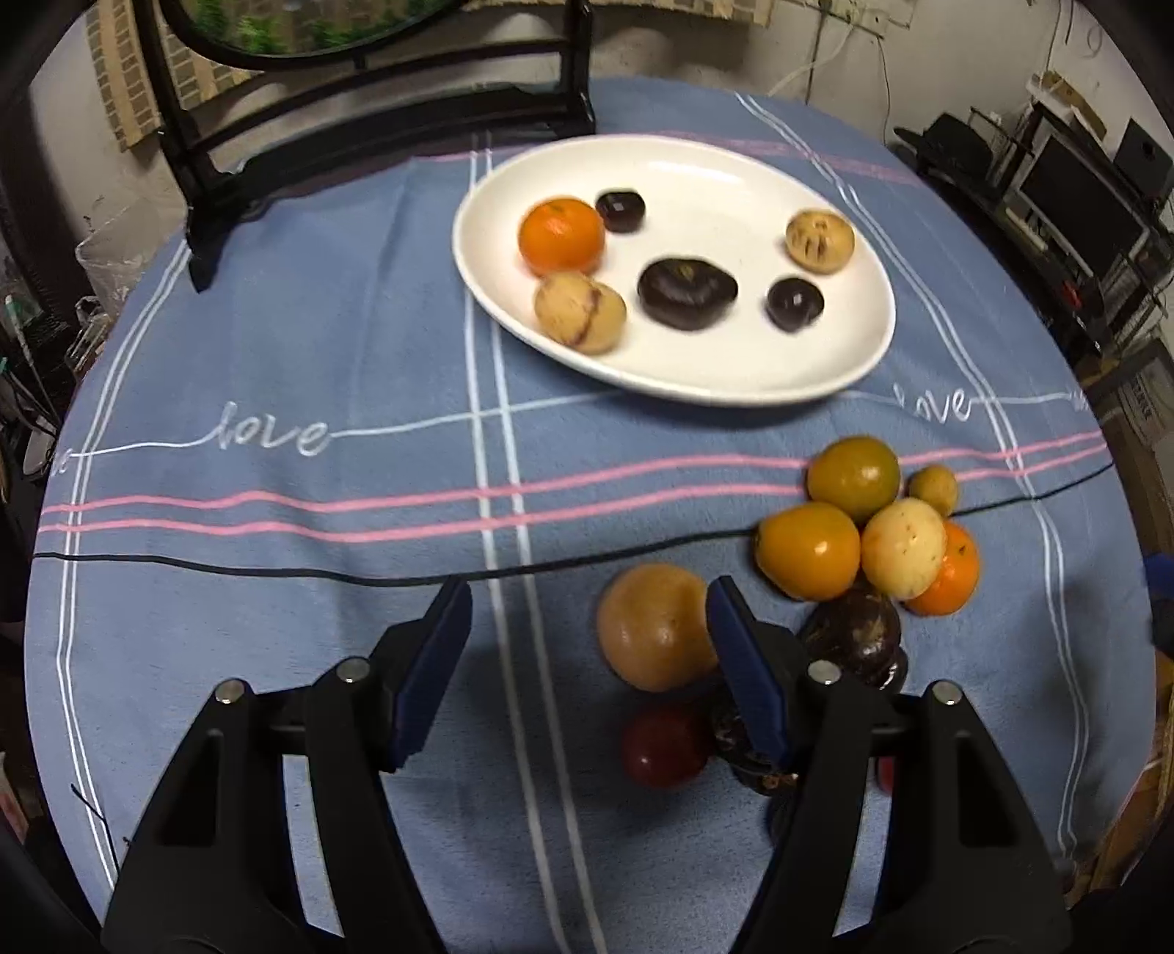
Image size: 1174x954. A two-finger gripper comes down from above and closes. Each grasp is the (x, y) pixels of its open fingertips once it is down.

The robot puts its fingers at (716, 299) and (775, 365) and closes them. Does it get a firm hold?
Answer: No

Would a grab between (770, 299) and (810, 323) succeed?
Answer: No

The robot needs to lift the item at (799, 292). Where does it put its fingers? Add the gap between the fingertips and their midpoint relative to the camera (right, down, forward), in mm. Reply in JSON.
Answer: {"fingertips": [[749, 288], [831, 335]], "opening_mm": 53, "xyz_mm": [112, -84, 219]}

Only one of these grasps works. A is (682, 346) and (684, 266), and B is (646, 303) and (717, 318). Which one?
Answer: A

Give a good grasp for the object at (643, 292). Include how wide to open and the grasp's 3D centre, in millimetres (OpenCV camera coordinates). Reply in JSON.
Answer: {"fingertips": [[621, 294], [741, 329]], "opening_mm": 64, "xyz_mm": [48, -78, 215]}

